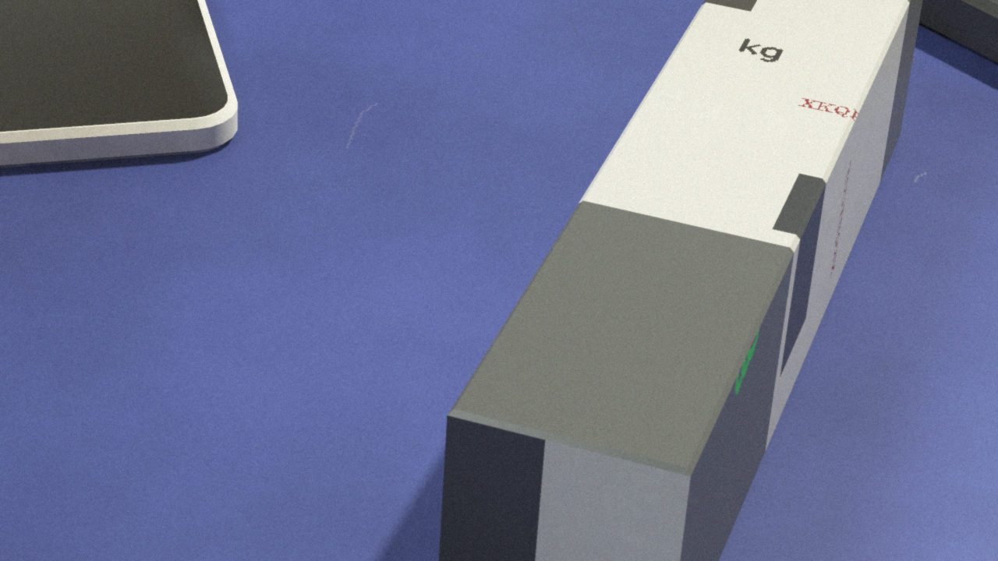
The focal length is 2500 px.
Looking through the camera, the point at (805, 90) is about 18in away.
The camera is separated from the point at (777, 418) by 17in.
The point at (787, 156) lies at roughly 17in from the camera.
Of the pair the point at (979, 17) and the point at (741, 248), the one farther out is the point at (979, 17).
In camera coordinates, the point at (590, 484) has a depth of 14in.
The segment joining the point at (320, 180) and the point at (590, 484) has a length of 6in.
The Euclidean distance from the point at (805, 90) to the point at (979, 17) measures 5in.
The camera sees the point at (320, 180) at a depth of 20in.
